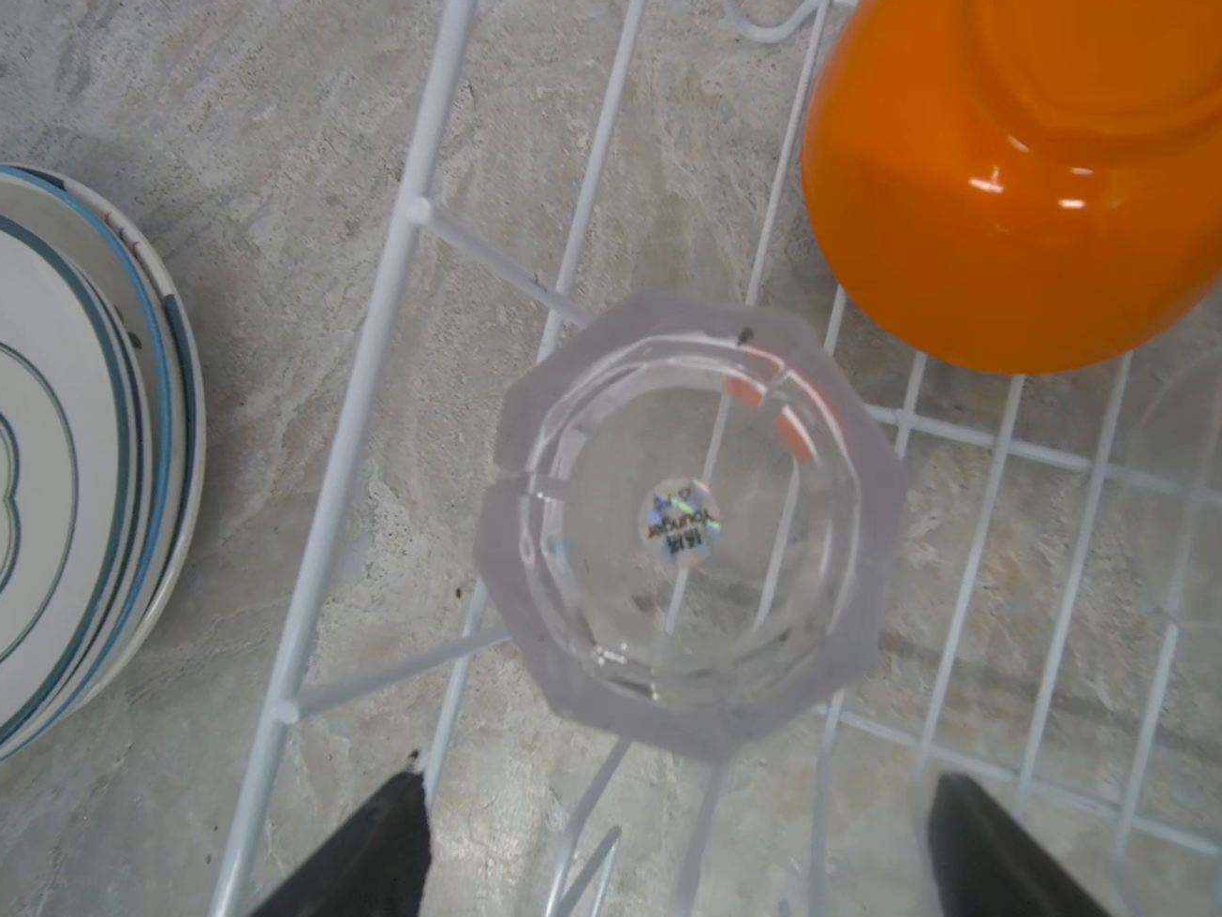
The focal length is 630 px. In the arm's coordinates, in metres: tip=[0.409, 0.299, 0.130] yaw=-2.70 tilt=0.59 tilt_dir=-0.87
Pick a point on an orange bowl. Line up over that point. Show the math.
Orange bowl: pixel (1055, 128)
Spot straight below the gripper: (730, 654)
Offset right in the picture ≈ 0.070 m
Offset up in the picture ≈ 0.112 m
Picture right, in the arm's axes = (cos(yaw), sin(yaw)) = (cos(-2.70), sin(-2.70)) = (-0.904, -0.427)
Picture up, in the arm's axes = (-sin(yaw), cos(yaw)) = (0.427, -0.904)
Move = offset right × picture right + offset up × picture up = 0.070 × (-0.904, -0.427) + 0.112 × (0.427, -0.904) = (-0.015, -0.131) m
New position = tip + move = (0.409, 0.299) + (-0.015, -0.131) = (0.394, 0.168) m
Length of the move = √((-0.015)² + (-0.131)²) = 0.132 m
Lined up already (within 0.02 m)? 0.132 ≥ 0.02, so no
